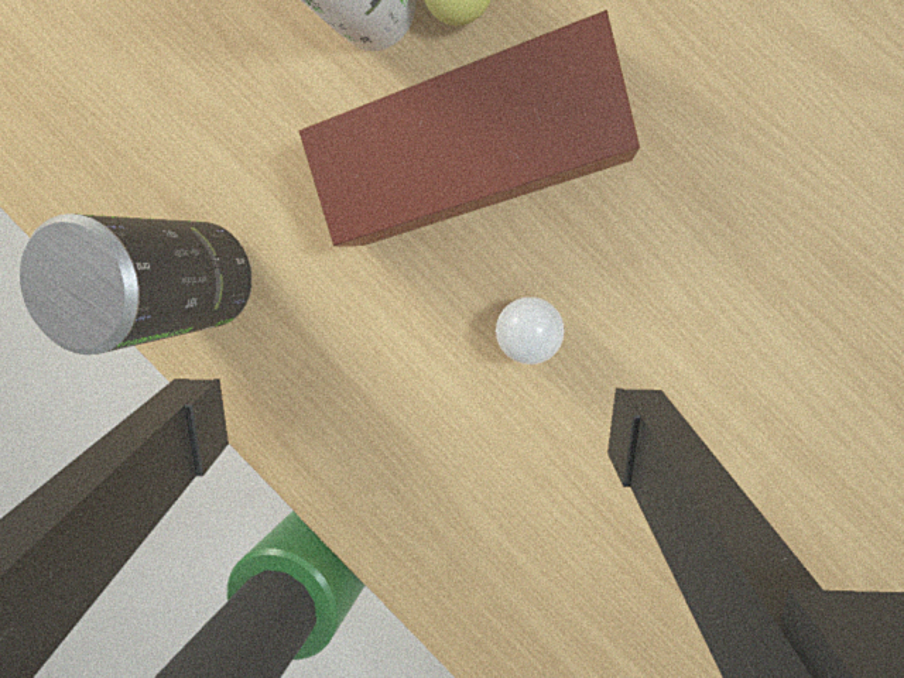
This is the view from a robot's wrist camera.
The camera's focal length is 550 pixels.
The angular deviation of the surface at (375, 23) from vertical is 0 degrees.
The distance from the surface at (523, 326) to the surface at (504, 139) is 10 cm.
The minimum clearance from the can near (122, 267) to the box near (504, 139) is 8 cm.
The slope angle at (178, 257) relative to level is 90 degrees.
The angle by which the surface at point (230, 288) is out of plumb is 0 degrees.
